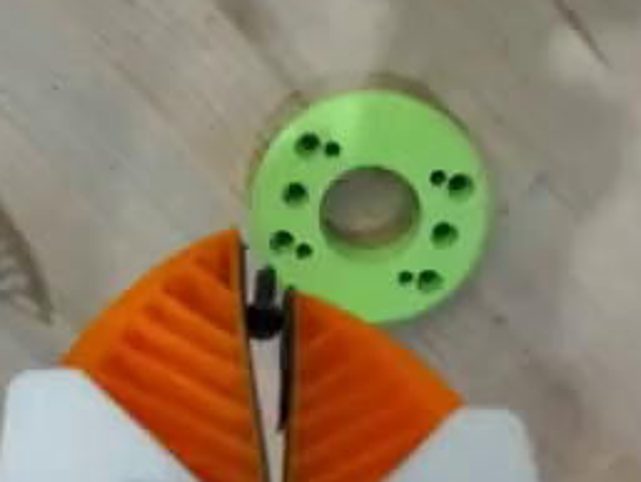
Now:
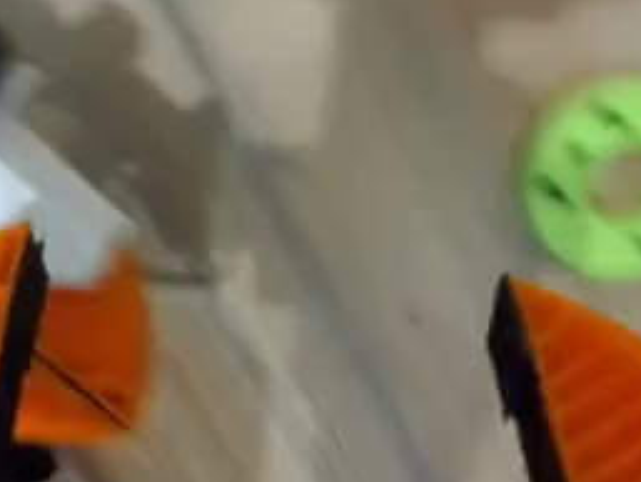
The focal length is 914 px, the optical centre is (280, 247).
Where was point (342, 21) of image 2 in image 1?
[14, 118]
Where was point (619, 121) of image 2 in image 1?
[335, 149]
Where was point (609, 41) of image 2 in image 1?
[304, 62]
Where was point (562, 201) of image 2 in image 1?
[301, 253]
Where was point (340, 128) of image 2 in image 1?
[52, 232]
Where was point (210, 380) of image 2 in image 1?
out of view
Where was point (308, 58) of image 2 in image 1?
out of view
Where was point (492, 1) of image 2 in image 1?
[162, 54]
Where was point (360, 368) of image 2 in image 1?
hidden
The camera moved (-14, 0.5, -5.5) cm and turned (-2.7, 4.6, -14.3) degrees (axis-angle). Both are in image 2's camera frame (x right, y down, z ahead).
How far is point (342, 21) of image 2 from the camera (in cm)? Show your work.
Same point in image 1: (14, 118)
Lens distortion: small
Without the rotation = (14, 118) rotated by (2.7, -4.6, 14.3) degrees = (-22, -3)
Shift in x = -22 - 342 = -364 px
Pixels from centre = -22 - 280 = -302 px
Depth = (focal length * move right - pixels from centre * move ahead) / shift = (914 * (-14) - (-302) * (-5.5)) / (-364) = (-12796 - 1661) / (-364) = -14457 / (-364) = 39.7 cm
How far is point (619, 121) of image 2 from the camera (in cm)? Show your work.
Same point in image 1: (335, 149)
Lens distortion: small
Without the rotation = (335, 149) rotated by (2.7, -4.6, 14.3) degrees = (290, 114)
Shift in x = 290 - 619 = -329 px
Pixels from centre = 290 - 280 = 10 px
Depth = (focal length * move right - pixels from centre * move ahead) / shift = (914 * (-14) - 10 * (-5.5)) / (-329) = (-12796 - (-55)) / (-329) = -12741 / (-329) = 38.7 cm
